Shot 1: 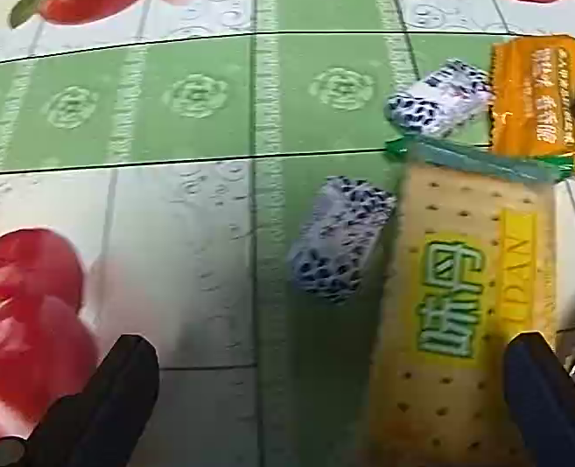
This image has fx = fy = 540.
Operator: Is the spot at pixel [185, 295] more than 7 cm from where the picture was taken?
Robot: yes
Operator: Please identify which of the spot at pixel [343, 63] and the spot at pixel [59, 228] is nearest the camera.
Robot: spot at pixel [59, 228]
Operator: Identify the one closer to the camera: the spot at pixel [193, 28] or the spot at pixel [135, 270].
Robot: spot at pixel [135, 270]
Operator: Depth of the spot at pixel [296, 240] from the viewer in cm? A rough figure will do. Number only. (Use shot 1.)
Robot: 16
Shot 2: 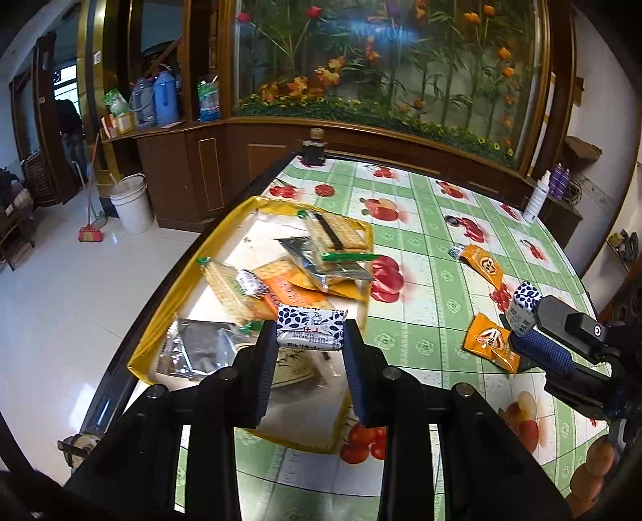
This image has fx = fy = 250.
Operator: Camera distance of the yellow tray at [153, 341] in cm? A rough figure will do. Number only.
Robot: 19
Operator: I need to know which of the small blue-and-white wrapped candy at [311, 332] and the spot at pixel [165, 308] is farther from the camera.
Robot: spot at pixel [165, 308]
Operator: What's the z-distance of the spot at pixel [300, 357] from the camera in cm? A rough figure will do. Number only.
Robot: 19
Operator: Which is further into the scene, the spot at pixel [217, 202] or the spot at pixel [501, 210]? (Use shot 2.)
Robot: spot at pixel [217, 202]
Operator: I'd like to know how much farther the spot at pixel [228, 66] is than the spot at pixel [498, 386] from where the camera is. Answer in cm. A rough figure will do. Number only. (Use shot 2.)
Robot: 78
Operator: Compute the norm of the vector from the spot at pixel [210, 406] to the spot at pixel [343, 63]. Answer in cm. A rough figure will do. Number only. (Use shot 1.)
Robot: 13
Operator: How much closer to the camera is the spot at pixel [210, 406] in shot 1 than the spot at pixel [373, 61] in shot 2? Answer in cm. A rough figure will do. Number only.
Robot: 77
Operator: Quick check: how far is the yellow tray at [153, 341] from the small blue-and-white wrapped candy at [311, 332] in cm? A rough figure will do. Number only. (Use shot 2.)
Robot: 17
